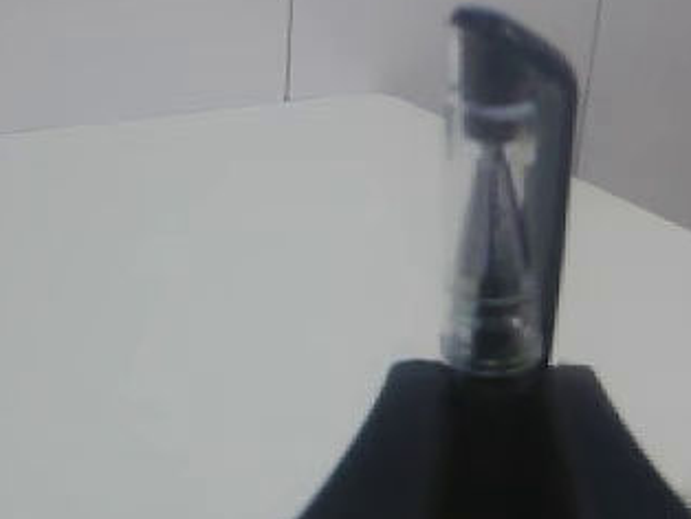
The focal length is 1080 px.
Tell me the distance from the viewpoint to the pen at pixel (505, 199). Answer: approx. 102 millimeters
Checking: how far is the surface at (273, 97) from my camera right now? Answer: approx. 928 millimeters
how far is the surface at (553, 18) from the pen at pixel (505, 199) in real life Answer: approx. 996 millimeters
Depth reading at the surface at (553, 18)? Answer: approx. 1051 millimeters
The surface at (287, 249) or the surface at (606, 498): which one is nearer the camera? Answer: the surface at (606, 498)
